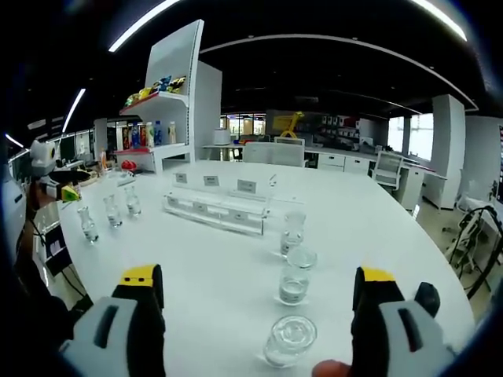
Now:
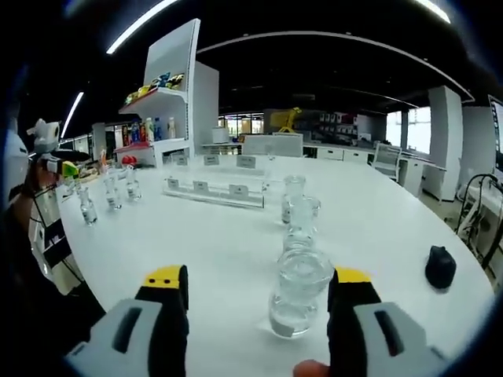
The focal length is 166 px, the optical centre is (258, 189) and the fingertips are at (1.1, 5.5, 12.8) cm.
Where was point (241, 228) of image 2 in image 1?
[240, 257]
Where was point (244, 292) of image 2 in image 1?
[242, 325]
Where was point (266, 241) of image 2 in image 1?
[264, 272]
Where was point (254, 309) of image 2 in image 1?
[250, 341]
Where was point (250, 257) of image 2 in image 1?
[249, 290]
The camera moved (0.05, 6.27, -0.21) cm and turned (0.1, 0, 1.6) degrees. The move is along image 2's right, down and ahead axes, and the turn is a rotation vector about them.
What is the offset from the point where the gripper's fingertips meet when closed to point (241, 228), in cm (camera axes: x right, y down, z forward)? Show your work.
Same point in image 1: (240, 257)
Lens distortion: too large to triangulate
Depth ~ 31.2 cm
Right of the camera ~ -3.2 cm
Down from the camera ~ 7.5 cm
From the fingertips = (right, down, depth) - fingertips = (-3.2, 7.5, 31.2) - (1.1, 5.5, 12.8) = (-4.3, 2.0, 18.4) cm
Between the fingers? no
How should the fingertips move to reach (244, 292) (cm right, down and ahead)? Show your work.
Same point in image 1: (242, 325)
Lens distortion: too large to triangulate
Depth ~ 17.1 cm
Right of the camera ~ -1.7 cm
Down from the camera ~ 12.4 cm
From the fingertips = (right, down, depth) - fingertips = (-1.7, 12.4, 17.1) - (1.1, 5.5, 12.8) = (-2.8, 6.9, 4.3) cm
Between the fingers? no
